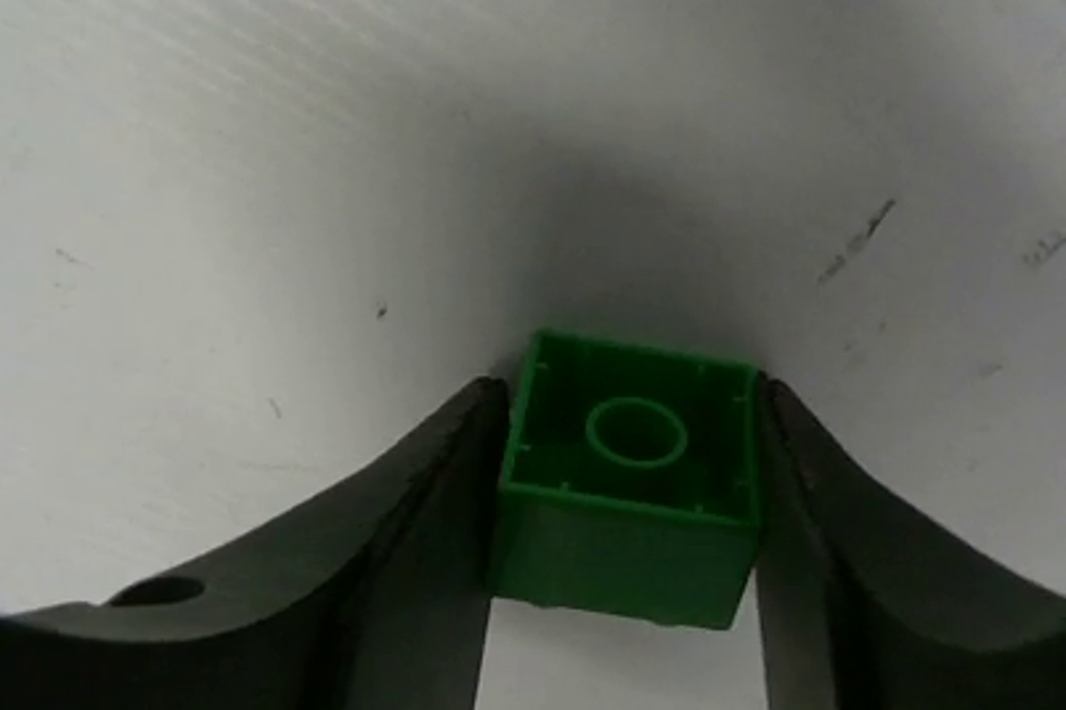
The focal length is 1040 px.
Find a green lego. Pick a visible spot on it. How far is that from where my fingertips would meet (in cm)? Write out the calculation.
Where the fingertips would meet: at (630, 401), depth ~ 14.9 cm
Green lego: at (629, 502), depth ~ 12.0 cm
Ahead = object depth - fingertip depth = 12.0 - 14.9 = -2.9 cm
Right of the fingertips ~ 0.1 cm
Down from the fingertips ~ 0.8 cm
Distance = sqrt(ahead**2 + right**2 + down**2) = sqrt((-2.9)**2 + 0.1**2 + 0.8**2) = 3.0 cm
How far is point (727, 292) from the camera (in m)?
0.141
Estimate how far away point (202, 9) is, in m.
0.121
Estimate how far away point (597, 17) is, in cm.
12.1
